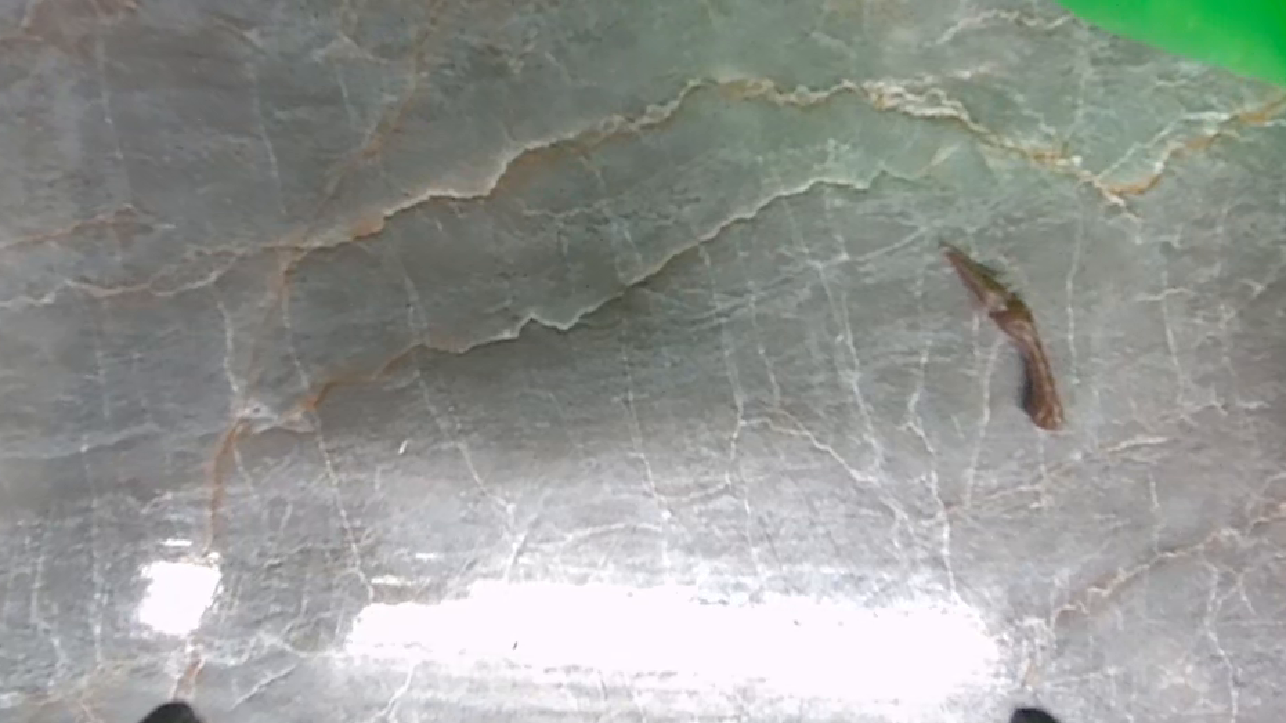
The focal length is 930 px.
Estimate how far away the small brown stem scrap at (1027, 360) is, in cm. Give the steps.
Real size ≈ 2.8 cm
Edges: (976, 262), (1061, 425)
Apparent size = √((1061 - 976)² + (425 - 262)²) = 184 px
Depth = focal length · real size / apparent size = 930 · 2.8 / 184 = 14.2 cm
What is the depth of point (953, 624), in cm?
15.1
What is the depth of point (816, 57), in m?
0.134
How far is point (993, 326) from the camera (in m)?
0.144
